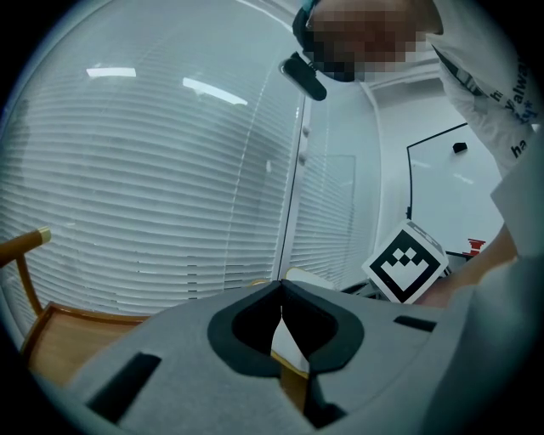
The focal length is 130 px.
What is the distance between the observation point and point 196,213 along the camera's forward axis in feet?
0.823

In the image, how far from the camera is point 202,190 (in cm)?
25.3

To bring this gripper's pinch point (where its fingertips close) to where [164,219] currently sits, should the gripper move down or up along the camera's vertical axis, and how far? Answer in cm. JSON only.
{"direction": "up", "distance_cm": 5.1}

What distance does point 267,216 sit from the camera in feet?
1.155

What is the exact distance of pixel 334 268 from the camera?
600 millimetres

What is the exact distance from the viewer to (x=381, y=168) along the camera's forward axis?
98.6cm

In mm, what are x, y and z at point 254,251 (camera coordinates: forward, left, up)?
(341, 56, -90)

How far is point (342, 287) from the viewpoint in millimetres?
708

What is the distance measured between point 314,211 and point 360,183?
490mm

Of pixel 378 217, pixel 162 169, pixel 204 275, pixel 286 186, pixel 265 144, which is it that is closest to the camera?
pixel 162 169

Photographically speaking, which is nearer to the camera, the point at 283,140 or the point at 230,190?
the point at 230,190

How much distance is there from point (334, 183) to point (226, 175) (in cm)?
44.8

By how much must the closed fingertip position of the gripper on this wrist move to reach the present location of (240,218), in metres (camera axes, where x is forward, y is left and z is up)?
(0.199, 0.094, 0.052)

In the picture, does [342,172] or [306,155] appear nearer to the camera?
[306,155]

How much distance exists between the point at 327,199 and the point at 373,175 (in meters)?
0.712

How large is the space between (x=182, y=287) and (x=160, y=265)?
7.3 centimetres

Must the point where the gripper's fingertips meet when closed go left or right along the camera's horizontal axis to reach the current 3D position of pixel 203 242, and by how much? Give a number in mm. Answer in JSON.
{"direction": "left", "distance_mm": 169}

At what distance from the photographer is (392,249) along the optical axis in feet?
0.320

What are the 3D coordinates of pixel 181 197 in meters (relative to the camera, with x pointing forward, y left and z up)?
(0.230, 0.194, 0.043)

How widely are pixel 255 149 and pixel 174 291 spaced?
0.405 metres

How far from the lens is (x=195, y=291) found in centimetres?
25.7

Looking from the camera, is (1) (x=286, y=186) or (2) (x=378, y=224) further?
(2) (x=378, y=224)

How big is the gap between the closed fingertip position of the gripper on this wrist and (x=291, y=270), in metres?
0.206

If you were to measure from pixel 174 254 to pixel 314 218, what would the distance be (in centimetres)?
43.9

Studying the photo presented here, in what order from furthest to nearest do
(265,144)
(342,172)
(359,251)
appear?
(359,251), (342,172), (265,144)

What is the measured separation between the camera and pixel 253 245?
0.337m

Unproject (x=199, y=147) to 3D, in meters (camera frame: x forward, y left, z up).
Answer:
(0.235, 0.166, 0.155)
